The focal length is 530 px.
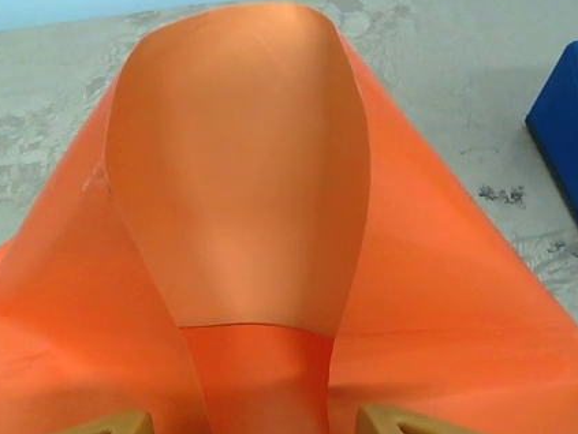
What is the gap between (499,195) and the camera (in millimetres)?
350

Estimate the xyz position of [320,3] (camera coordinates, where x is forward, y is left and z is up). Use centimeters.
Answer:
(48.4, -2.7, 19.0)

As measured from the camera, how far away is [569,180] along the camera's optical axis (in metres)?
0.346

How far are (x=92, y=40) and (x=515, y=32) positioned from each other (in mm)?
358

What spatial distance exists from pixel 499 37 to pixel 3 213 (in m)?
0.412

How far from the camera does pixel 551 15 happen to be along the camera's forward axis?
496mm

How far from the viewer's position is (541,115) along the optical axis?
0.375 m

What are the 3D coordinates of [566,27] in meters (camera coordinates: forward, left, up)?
(0.485, -0.240, 0.164)

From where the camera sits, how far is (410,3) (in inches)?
19.49

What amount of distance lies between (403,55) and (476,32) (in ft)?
0.256

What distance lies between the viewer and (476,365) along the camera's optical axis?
0.105 meters

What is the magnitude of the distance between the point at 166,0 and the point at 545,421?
19.07 inches

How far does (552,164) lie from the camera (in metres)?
0.372

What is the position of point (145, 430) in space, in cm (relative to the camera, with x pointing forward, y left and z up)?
(8.5, 2.4, -3.5)

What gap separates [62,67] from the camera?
403mm

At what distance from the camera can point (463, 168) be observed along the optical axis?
1.191 ft
